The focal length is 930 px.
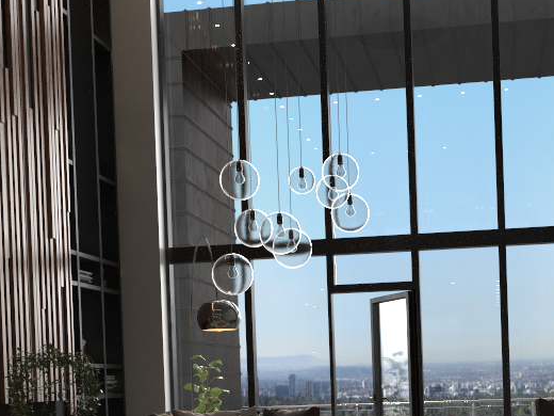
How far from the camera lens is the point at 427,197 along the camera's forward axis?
9.41m

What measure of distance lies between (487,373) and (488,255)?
1170mm

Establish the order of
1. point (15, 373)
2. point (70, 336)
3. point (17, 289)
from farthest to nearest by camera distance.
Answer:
point (70, 336) > point (17, 289) > point (15, 373)

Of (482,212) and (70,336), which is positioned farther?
(482,212)

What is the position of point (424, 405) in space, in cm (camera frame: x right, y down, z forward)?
(146, 194, 905)

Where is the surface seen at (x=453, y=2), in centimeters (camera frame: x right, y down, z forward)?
(176, -200, 969)

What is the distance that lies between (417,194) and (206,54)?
264 centimetres

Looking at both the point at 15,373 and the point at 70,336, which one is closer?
the point at 15,373

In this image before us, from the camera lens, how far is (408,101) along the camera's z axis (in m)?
9.51

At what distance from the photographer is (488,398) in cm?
891

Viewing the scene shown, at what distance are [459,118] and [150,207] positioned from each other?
10.6 ft

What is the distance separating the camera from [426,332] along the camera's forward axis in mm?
9177

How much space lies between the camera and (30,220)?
7.64 meters

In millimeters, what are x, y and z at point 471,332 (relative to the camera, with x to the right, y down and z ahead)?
(1917, 1200, 9074)

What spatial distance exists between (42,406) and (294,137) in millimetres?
3800

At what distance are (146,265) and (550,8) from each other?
472 centimetres

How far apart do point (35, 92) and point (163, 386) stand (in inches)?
123

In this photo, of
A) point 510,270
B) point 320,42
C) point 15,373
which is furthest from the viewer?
point 320,42

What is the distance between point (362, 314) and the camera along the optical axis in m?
27.0

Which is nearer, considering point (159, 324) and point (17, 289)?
point (17, 289)

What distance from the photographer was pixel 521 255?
29.8 feet

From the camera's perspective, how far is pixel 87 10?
31.9 ft

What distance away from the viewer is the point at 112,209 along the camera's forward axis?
982cm
